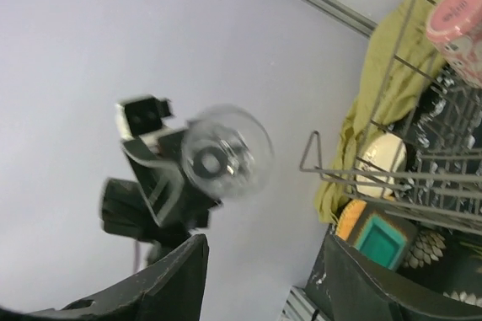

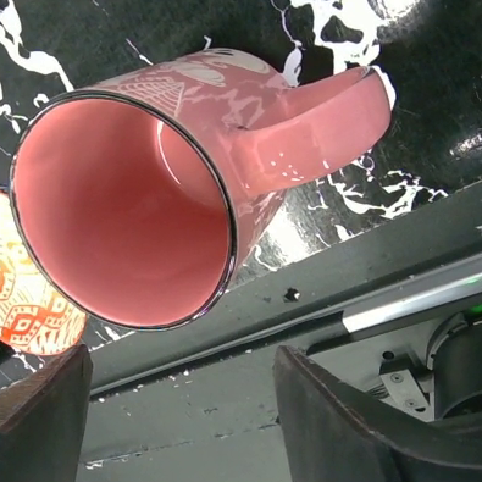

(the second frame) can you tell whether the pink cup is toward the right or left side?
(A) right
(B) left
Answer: (B) left
